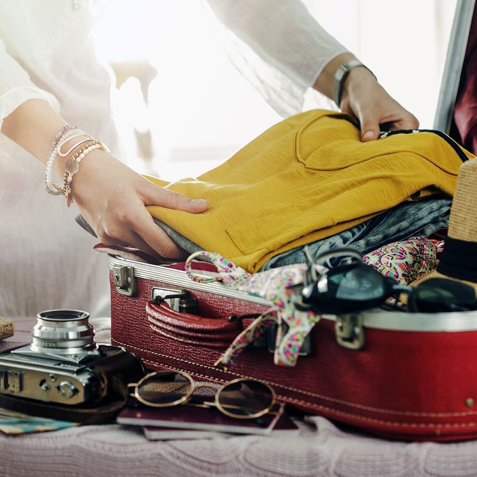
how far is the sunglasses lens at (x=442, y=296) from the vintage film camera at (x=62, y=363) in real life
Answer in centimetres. 32 cm
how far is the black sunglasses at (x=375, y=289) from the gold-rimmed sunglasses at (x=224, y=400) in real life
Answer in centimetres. 16 cm
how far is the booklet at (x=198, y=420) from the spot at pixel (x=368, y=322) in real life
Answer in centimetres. 15 cm
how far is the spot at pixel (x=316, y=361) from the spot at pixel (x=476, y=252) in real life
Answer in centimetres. 17 cm
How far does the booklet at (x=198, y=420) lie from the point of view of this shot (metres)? 0.73 m
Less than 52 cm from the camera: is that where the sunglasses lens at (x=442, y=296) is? No
